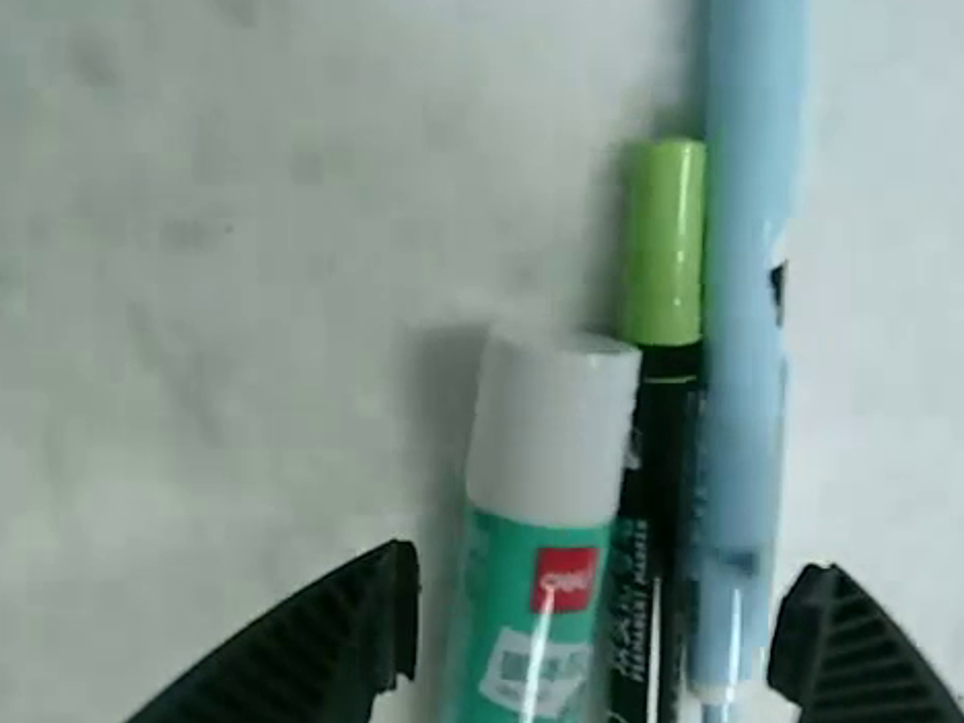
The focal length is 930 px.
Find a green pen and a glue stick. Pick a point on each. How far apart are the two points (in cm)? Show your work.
Green pen: pixel (649, 608), depth: about 14.9 cm
Glue stick: pixel (544, 468), depth: about 13.1 cm
Gap across the image: about 2.9 cm
Depth gap = 14.9 - 13.1 = 1.8 cm
Distance = sqrt(gap across the image^2 + depth gap^2) = sqrt(2.9^2 + 1.8^2) = 3.4 cm
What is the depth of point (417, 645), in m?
0.144
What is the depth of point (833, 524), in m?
0.154
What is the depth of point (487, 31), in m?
0.129
